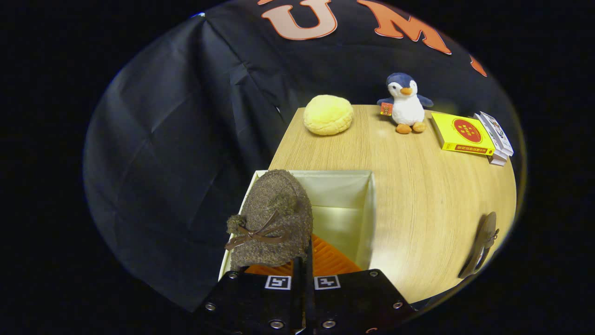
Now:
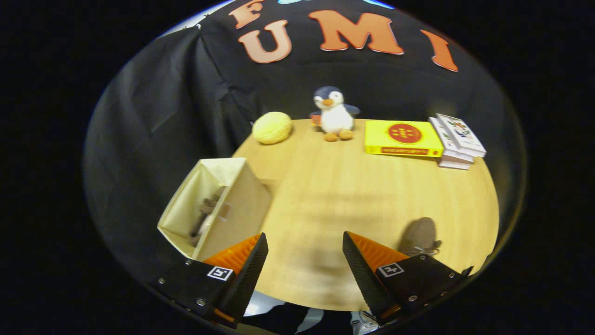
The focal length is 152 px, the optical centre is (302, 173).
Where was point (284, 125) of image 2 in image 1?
[350, 113]
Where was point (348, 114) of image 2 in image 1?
[421, 105]
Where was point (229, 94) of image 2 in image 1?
[249, 76]
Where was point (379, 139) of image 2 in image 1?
[452, 135]
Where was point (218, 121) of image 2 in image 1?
[237, 109]
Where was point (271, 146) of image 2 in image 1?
[331, 138]
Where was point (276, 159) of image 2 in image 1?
[348, 156]
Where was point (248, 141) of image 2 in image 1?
[292, 131]
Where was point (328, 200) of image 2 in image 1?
[427, 204]
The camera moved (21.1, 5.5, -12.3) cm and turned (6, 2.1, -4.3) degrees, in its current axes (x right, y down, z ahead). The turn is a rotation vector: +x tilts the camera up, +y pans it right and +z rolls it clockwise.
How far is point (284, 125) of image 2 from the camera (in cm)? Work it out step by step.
Match in image 1: (350, 113)
Lens distortion: too large to triangulate
Depth ≈ 57.3 cm
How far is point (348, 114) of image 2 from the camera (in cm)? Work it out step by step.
Match in image 1: (421, 105)
Lens distortion: too large to triangulate
Depth ≈ 47.7 cm
